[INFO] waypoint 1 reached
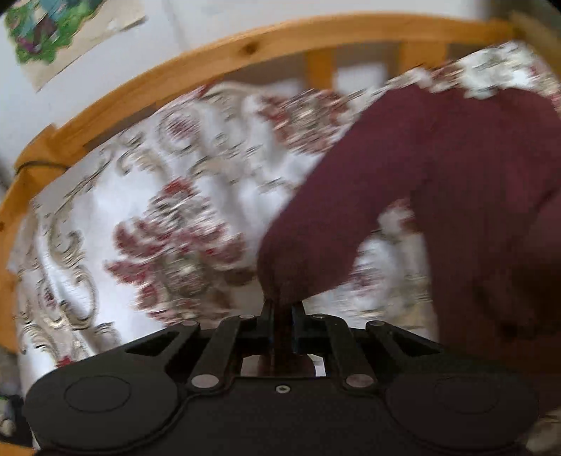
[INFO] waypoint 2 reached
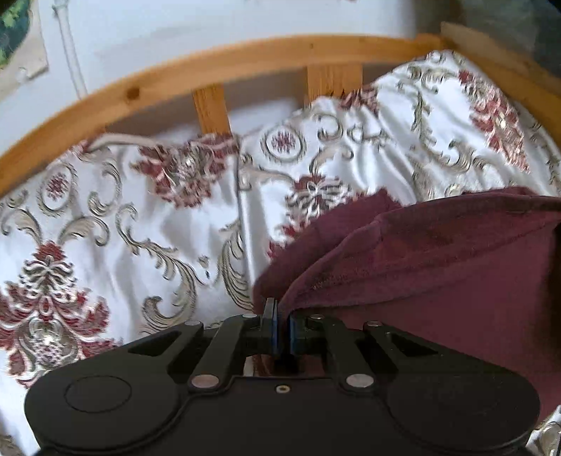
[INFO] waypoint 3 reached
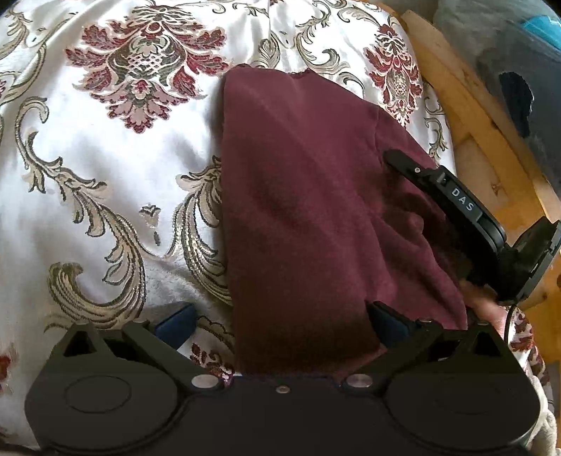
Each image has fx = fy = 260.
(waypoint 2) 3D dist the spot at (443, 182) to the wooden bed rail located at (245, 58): 33.0 centimeters
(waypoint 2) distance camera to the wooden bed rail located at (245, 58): 33.7 centimeters
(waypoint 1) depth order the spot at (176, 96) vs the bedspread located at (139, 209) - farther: the spot at (176, 96)
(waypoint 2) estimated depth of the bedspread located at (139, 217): 30.3 centimeters
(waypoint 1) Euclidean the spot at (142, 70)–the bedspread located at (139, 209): 28.1 centimeters
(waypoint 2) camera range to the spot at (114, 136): 32.3 centimeters
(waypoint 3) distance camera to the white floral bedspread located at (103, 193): 14.0 centimeters
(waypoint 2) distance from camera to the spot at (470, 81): 31.1 centimeters
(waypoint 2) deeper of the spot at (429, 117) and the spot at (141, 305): the spot at (429, 117)
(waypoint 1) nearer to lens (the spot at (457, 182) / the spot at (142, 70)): the spot at (457, 182)
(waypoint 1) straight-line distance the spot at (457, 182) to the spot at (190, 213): 34.3 centimeters
